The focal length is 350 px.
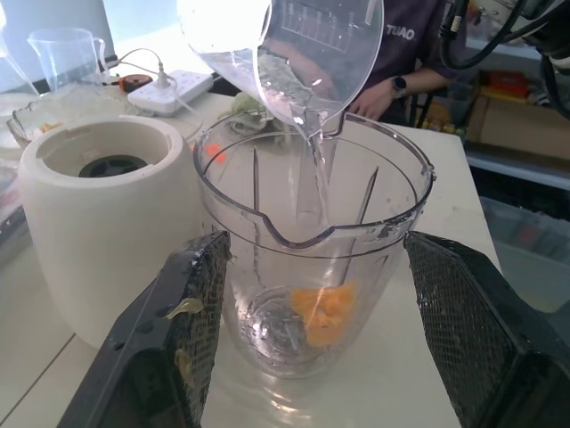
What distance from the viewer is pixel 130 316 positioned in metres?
0.063

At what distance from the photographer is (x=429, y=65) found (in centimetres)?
101.2

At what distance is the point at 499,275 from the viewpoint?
0.231 ft

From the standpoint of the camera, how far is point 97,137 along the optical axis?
0.875 ft

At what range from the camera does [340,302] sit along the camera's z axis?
0.195 meters

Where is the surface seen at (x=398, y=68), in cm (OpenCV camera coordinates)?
(32.0, -42.7, 100.9)

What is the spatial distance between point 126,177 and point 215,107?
0.510 meters

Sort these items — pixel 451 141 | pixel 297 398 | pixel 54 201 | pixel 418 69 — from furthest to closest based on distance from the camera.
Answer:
pixel 418 69 > pixel 451 141 > pixel 297 398 > pixel 54 201

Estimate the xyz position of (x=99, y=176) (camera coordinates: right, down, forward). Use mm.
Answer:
(-134, -28, 247)

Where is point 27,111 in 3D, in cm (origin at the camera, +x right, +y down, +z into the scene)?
(-36.1, -14.5, 47.6)

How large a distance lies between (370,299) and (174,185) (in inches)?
5.70

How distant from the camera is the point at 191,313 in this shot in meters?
0.067

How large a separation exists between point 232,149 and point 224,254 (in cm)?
14.5

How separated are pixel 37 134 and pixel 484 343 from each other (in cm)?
57.6

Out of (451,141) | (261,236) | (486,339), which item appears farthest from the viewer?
(451,141)

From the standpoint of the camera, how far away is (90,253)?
222mm

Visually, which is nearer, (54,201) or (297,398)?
(54,201)

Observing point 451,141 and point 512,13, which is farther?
point 451,141

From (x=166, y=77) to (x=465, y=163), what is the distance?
22.54 inches

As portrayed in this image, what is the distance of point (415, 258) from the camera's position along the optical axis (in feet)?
0.322

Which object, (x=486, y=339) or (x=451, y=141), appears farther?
(x=451, y=141)

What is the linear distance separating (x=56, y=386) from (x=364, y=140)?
0.960ft

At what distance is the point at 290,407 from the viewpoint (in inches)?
10.49
